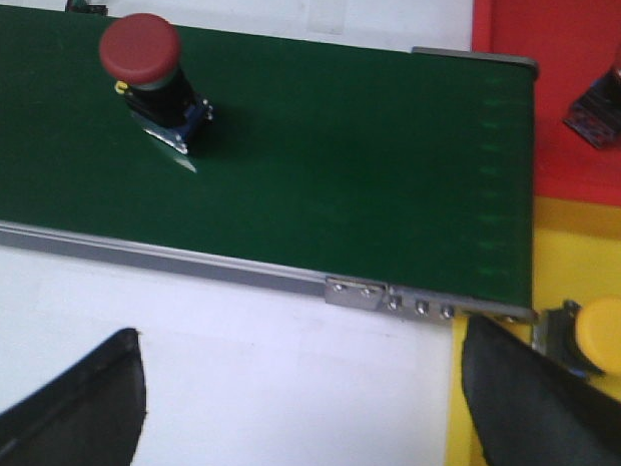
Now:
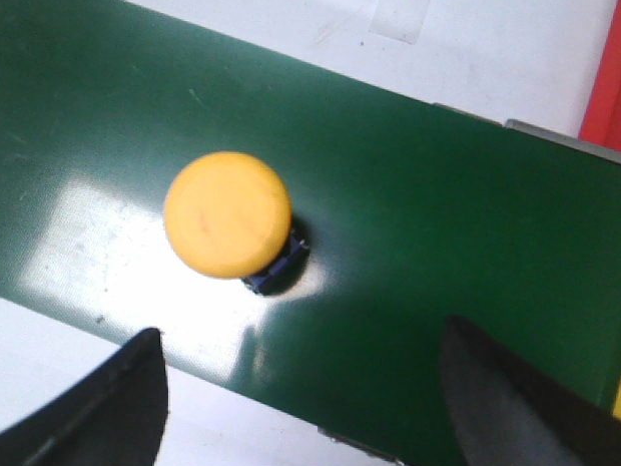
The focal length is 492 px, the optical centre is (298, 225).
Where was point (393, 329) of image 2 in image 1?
[364, 197]
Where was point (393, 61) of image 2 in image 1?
hidden
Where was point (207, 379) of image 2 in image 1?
[235, 258]
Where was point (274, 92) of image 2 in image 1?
[246, 60]
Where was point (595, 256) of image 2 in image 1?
[492, 121]
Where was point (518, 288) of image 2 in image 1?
[445, 152]
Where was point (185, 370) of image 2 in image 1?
[218, 255]
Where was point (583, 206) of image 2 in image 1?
[476, 92]
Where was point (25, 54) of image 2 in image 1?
[59, 67]
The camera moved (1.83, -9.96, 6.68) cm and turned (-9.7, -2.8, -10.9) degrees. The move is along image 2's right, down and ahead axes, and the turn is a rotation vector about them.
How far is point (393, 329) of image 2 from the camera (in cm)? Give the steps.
In image 1: (364, 197)
Lens distortion: small
Without the rotation = (364, 197) rotated by (9.7, 2.8, 10.9) degrees = (403, 128)
Parallax in y = 128 - 329 = -201 px
Pixels from centre = 128 - 225 = -97 px
Depth = (focal length * move down - pixels from centre * move ahead) / parallax = (492 * (-9.96) - (-97) * 6.68) / (-201) = (-4900.32 - (-647.96)) / (-201) = -4252.36 / (-201) = 21.2 cm
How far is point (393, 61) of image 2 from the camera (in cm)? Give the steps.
In image 1: hidden, so can't triangulate
Estimated depth: about 30.2 cm
